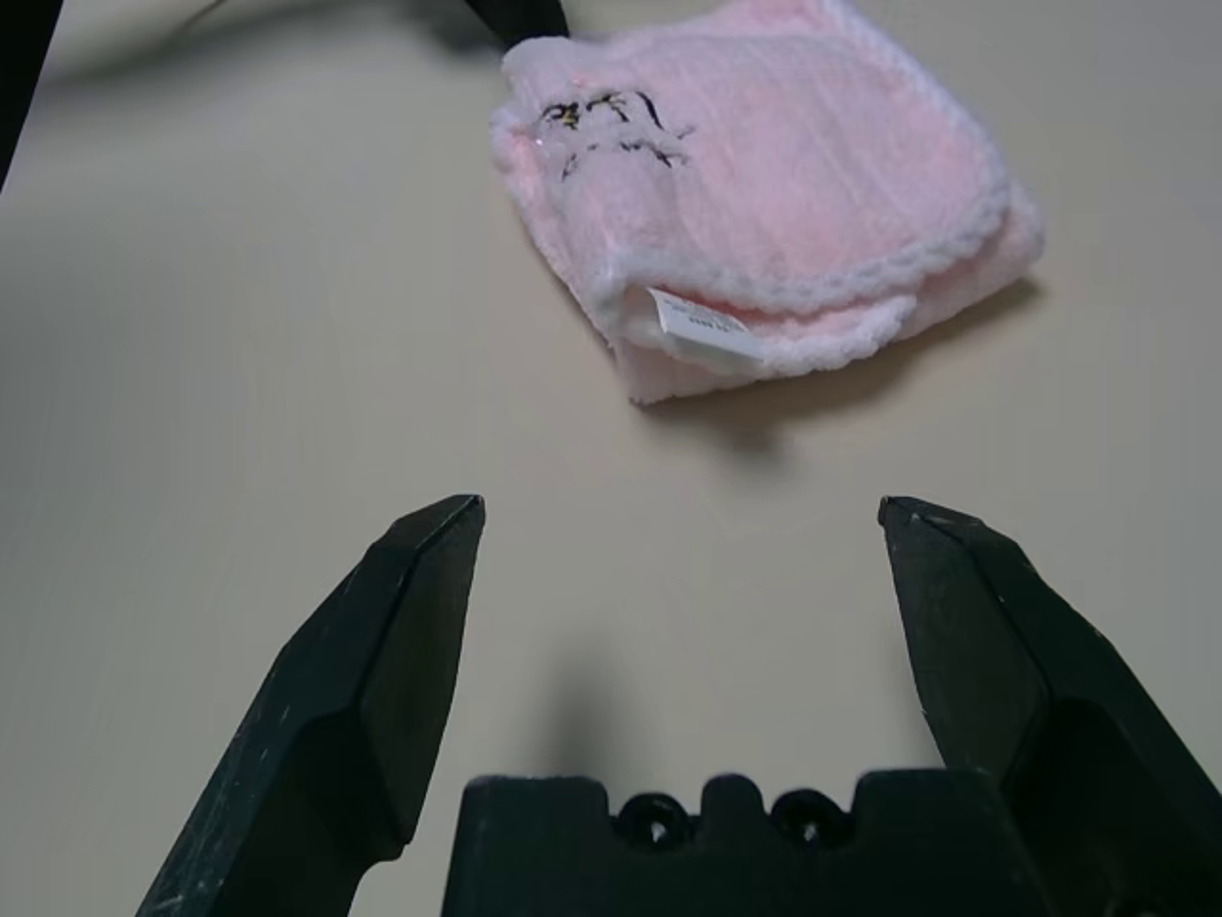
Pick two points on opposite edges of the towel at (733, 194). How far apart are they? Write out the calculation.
True size ≈ 13.7 cm
Opposite edges: (529, 234), (994, 144)
Size in the image = sqrt((994 - 529)^2 + (234 - 144)^2) = 474 px
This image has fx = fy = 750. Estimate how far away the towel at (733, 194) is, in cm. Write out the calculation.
Distance = focal length * true size / size in the image = 750 * 13.7 / 474 = 21.7 cm
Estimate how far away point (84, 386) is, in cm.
21.2
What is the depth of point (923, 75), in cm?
22.5
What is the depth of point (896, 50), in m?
0.232
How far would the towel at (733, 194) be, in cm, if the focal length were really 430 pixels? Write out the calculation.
Distance = focal length * true size / size in the image = 430 * 13.7 / 474 = 12.4 cm
